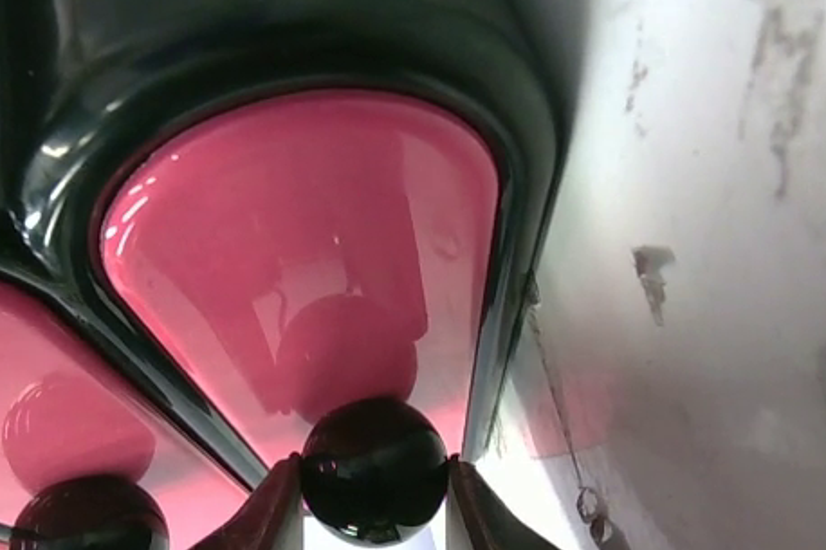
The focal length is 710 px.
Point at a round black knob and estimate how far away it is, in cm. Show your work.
Position in the image: (376, 469)
Opposite edges: (374, 399), (374, 545)
Apparent size = 545 - 399 = 146 px
Physical size: about 2.8 cm
Distance = focal length * physical size / apparent size = 710 * 2.8 / 146 = 13.6 cm
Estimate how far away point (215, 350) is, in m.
0.103
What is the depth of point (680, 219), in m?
0.065
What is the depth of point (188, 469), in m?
0.152
